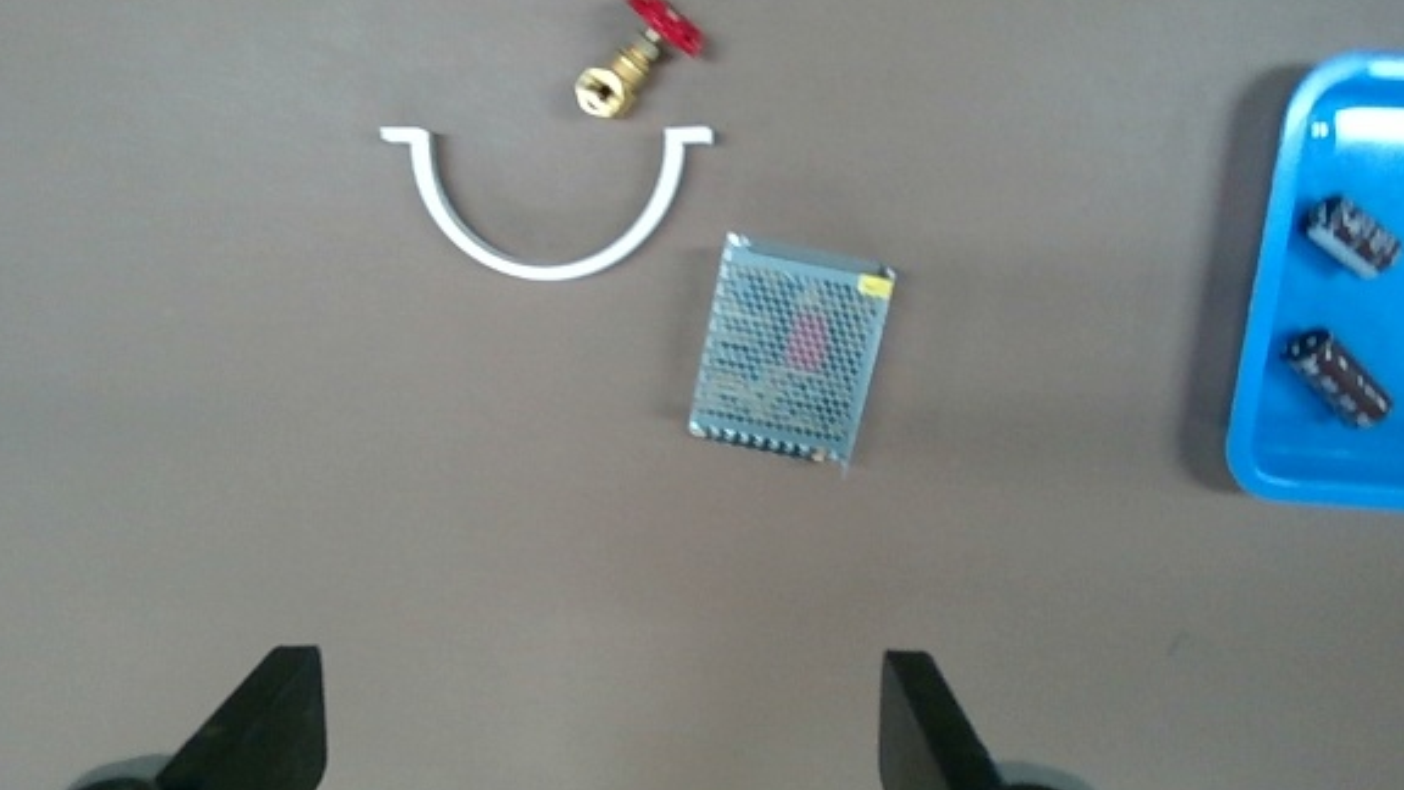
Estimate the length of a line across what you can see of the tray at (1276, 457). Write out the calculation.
Real size ≈ 26.4 cm
Opposite edges: (1329, 59), (1329, 503)
Size in pixels = 503 − 59 = 444 px
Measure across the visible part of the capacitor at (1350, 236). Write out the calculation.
Real size ≈ 5.6 cm
Opposite edges: (1312, 205), (1388, 266)
Size in pixels = √((1388 − 1312)² + (266 − 205)²) = 97 px
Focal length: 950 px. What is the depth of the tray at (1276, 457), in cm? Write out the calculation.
Depth = focal length × real size / size in pixels = 950 × 26.4 / 444 = 56.5 cm
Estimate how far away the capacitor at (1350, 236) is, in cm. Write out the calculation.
Depth = focal length × real size / size in pixels = 950 × 5.6 / 97 = 54.8 cm
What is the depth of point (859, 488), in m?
0.617
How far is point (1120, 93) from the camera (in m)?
0.563
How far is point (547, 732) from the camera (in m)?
0.664
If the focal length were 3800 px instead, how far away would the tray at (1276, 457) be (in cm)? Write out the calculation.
Depth = focal length × real size / size in pixels = 3800 × 26.4 / 444 = 225.9 cm
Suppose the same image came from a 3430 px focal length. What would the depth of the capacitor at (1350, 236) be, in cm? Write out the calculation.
Depth = focal length × real size / size in pixels = 3430 × 5.6 / 97 = 198.0 cm
